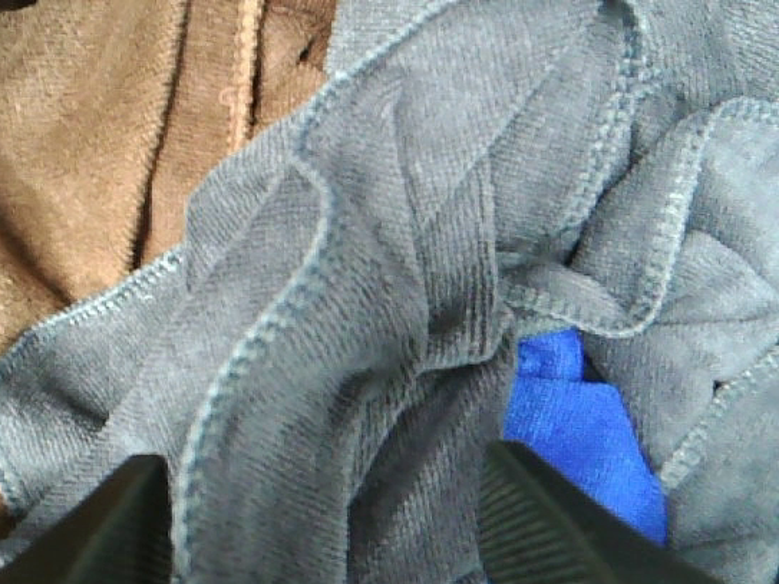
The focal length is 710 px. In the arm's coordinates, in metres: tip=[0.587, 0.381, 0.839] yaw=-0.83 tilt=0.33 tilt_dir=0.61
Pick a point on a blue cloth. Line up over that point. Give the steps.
Blue cloth: at (573, 419)
Where the gripper would land: (313, 484)
Error right in the image: about 0.066 m
Error up in the image: about 0.005 m
Image right, in the arm's axes = (cos(yaw), sin(yaw)) = (cos(-0.83), sin(-0.83)) = (0.675, -0.738)
Image up, in the arm's axes = (-sin(yaw), cos(yaw)) = (0.738, 0.675)
Move = error right * image right + error up * image up = 0.066 * (0.675, -0.738) + 0.005 * (0.738, 0.675) = (0.048, -0.045) m
Target = tip + move = (0.587, 0.381) + (0.048, -0.045) = (0.635, 0.336) m
Distance to move = sqrt(0.048^2 + (-0.045)^2) = 0.066 m
Lined up to begin with (within 0.02 m)? 0.066 >= 0.02, so no
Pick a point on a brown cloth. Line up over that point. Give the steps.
Brown cloth: at (27, 132)
Where the gripper would land: (313, 484)
Error right in the image: about -0.063 m
Error up in the image: about 0.069 m
Image right, in the arm's axes = (cos(yaw), sin(yaw)) = (cos(-0.83), sin(-0.83)) = (0.675, -0.738)
Image up, in the arm's axes = (-sin(yaw), cos(yaw)) = (0.738, 0.675)
Move = error right * image right + error up * image up = -0.063 * (0.675, -0.738) + 0.069 * (0.738, 0.675) = (0.008, 0.093) m
Target = tip + move = (0.587, 0.381) + (0.008, 0.093) = (0.595, 0.474) m
Distance to move = sqrt(0.008^2 + 0.093^2) = 0.093 m
Lined up to begin with (within 0.02 m)? 0.093 >= 0.02, so no
